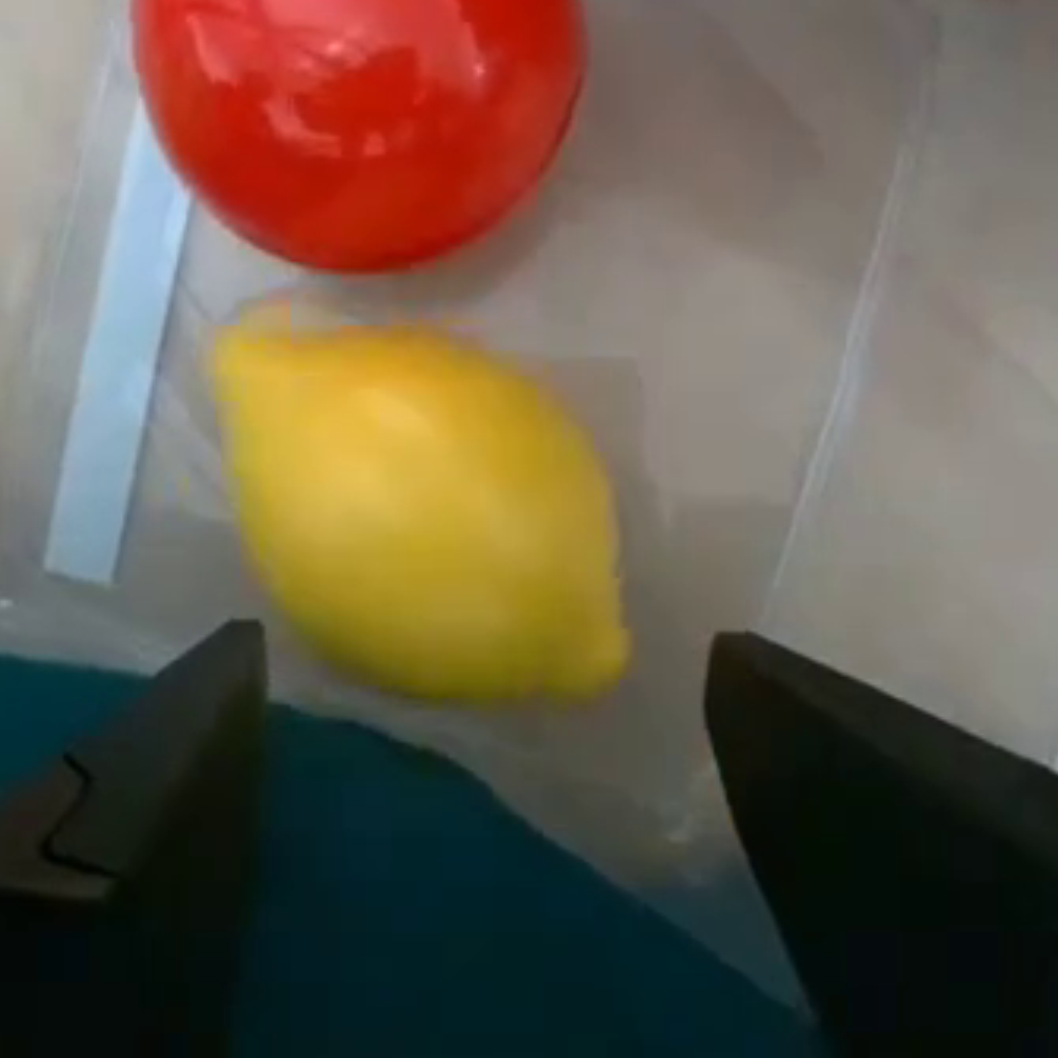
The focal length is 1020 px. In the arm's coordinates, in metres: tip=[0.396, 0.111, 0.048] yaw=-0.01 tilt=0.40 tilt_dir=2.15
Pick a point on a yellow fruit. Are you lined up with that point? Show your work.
Yellow fruit: at (418, 541)
Going straight down, the gripper lands at: (508, 651)
Gap right in the picture ≈ -0.010 m
Gap up in the picture ≈ 0.014 m
Picture right, in the arm's axes = (cos(yaw), sin(yaw)) = (cos(-0.01), sin(-0.01)) = (1.000, -0.010)
Picture up, in the arm's axes = (-sin(yaw), cos(yaw)) = (0.010, 1.000)
Move = gap right · picture right + gap up · picture up = -0.010 · (1.000, -0.010) + 0.014 · (0.010, 1.000) = (-0.010, 0.014) m
New position = tip + move = (0.396, 0.111) + (-0.010, 0.014) = (0.386, 0.125) m
Distance to move = √((-0.010)² + 0.014²) = 0.017 m
Lined up (within 0.02 m)? 0.017 < 0.02, so yes
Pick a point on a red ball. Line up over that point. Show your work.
Red ball: at (352, 80)
Going straight down, the gripper lands at: (508, 651)
Gap right in the picture ≈ -0.016 m
Gap up in the picture ≈ 0.065 m
Picture right, in the arm's axes = (cos(yaw), sin(yaw)) = (cos(-0.01), sin(-0.01)) = (1.000, -0.010)
Picture up, in the arm's axes = (-sin(yaw), cos(yaw)) = (0.010, 1.000)
Move = gap right · picture right + gap up · picture up = -0.016 · (1.000, -0.010) + 0.065 · (0.010, 1.000) = (-0.015, 0.065) m
New position = tip + move = (0.396, 0.111) + (-0.015, 0.065) = (0.381, 0.176) m
Distance to move = √((-0.015)² + 0.065²) = 0.067 m
Lined up to begin with (within 0.02 m)? 0.067 ≥ 0.02, so no
